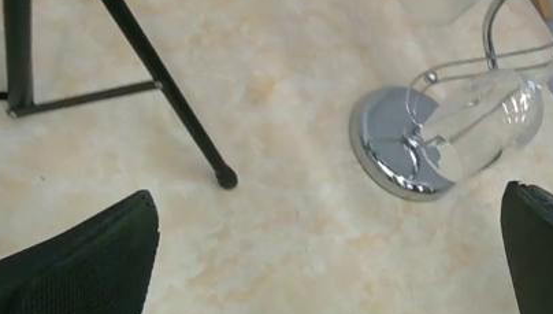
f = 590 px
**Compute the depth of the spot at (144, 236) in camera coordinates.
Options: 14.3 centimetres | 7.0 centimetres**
14.3 centimetres

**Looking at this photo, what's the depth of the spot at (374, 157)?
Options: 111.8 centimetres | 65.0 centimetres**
65.0 centimetres

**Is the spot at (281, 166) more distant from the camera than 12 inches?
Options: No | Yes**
Yes

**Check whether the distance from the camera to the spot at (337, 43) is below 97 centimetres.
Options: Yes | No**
Yes

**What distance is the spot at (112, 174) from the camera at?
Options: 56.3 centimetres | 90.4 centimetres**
56.3 centimetres

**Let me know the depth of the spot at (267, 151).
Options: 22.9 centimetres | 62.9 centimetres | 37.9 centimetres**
62.9 centimetres

